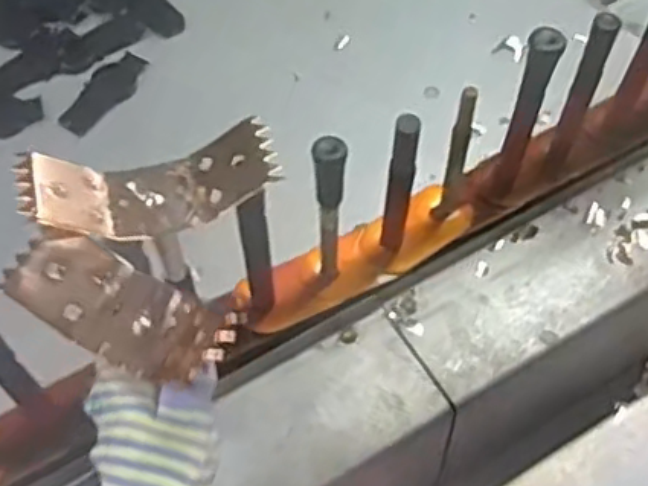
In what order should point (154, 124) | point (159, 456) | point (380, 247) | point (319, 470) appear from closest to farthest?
point (159, 456)
point (319, 470)
point (380, 247)
point (154, 124)

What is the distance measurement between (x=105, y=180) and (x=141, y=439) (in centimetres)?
13.4

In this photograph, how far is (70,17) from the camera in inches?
29.01

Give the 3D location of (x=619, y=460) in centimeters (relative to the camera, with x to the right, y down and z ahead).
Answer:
(25.1, 18.5, 72.1)

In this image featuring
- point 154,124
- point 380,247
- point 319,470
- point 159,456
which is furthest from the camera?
point 154,124

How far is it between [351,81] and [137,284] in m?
0.36

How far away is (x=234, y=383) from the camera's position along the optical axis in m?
0.56

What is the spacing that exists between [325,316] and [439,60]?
0.27 meters

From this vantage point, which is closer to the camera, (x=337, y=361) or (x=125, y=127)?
(x=337, y=361)

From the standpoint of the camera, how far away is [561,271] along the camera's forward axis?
24.18 inches

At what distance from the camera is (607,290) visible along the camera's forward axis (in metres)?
0.61

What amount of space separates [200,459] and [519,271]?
0.32 m

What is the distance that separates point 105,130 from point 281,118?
0.14 m

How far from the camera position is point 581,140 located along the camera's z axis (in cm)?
64.8

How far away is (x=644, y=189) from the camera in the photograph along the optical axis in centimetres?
65.5

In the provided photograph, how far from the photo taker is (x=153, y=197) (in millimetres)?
428

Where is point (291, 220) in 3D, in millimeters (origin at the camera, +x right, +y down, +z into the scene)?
(-26, -18, 676)

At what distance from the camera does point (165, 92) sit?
0.70m

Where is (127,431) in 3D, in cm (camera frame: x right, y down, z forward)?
(-8.6, 8.3, 37.1)

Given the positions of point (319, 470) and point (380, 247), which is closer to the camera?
point (319, 470)

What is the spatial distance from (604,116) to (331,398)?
0.30m

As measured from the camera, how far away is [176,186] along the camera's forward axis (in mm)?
431
